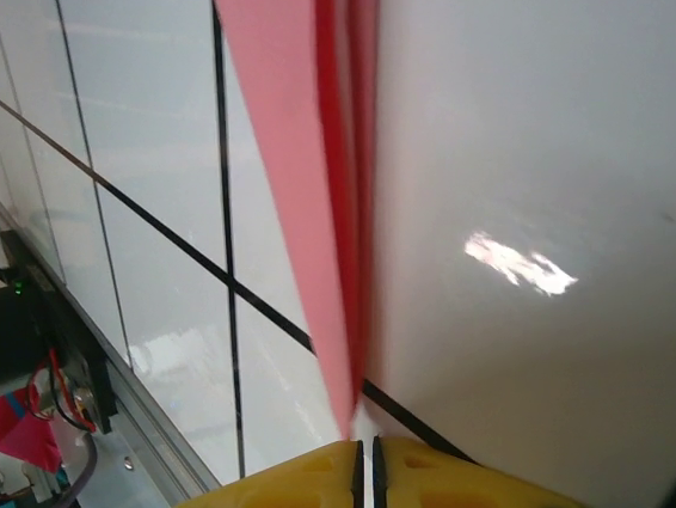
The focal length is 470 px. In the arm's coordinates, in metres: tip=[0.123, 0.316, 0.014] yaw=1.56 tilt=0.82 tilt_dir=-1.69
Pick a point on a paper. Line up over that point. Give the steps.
Paper: pixel (301, 176)
Where the gripper would land: (384, 452)
Error right in the image ≈ -0.015 m
Error up in the image ≈ 0.055 m
Image right, in the arm's axes = (cos(yaw), sin(yaw)) = (cos(1.56), sin(1.56)) = (0.011, 1.000)
Image up, in the arm's axes = (-sin(yaw), cos(yaw)) = (-1.000, 0.011)
Move = error right × image right + error up × image up = -0.015 × (0.011, 1.000) + 0.055 × (-1.000, 0.011) = (-0.055, -0.014) m
New position = tip + move = (0.123, 0.316) + (-0.055, -0.014) = (0.068, 0.302) m
Length of the move = √((-0.055)² + (-0.014)²) = 0.057 m
Already lined up (within 0.02 m)? 0.057 ≥ 0.02, so no
